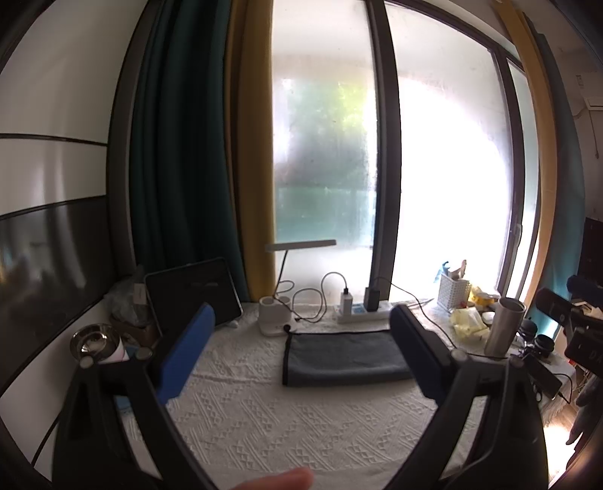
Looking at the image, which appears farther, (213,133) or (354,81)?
(354,81)

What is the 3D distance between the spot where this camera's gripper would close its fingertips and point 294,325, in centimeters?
52.1

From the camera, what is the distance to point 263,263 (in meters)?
0.67

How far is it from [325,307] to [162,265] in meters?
0.55

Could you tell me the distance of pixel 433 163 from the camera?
2.436 ft

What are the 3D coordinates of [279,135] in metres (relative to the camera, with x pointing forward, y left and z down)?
(0.722, 0.069, -0.371)

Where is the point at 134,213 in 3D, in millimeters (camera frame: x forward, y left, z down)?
(533, 471, -88)

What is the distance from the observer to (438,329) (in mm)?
560

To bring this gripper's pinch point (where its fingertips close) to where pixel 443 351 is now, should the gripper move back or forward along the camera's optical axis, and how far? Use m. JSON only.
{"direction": "back", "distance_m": 0.062}

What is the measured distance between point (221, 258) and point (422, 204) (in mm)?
733

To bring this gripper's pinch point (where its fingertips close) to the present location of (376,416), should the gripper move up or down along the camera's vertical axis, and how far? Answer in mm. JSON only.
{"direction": "down", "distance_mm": 278}

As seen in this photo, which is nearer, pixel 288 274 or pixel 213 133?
pixel 213 133

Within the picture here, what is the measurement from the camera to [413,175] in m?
0.75

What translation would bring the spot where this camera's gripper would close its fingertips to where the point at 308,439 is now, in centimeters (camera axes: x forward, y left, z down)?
(14.7, -1.5, 28.5)

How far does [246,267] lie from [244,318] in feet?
0.51

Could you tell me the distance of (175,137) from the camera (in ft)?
1.72

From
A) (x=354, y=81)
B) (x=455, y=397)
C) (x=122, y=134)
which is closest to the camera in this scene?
(x=455, y=397)

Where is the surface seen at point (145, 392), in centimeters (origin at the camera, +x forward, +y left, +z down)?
(4.9, 4.8, 4.6)

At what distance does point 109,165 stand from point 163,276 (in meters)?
0.37

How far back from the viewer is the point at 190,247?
646mm

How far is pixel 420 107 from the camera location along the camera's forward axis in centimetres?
68.1

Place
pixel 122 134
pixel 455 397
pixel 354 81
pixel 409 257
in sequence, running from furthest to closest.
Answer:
pixel 409 257
pixel 354 81
pixel 122 134
pixel 455 397

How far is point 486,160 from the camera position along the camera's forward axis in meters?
0.74

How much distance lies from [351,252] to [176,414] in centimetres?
75.2

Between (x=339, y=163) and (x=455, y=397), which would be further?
(x=339, y=163)

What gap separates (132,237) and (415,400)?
2.675 ft

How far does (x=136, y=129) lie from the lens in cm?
46.4
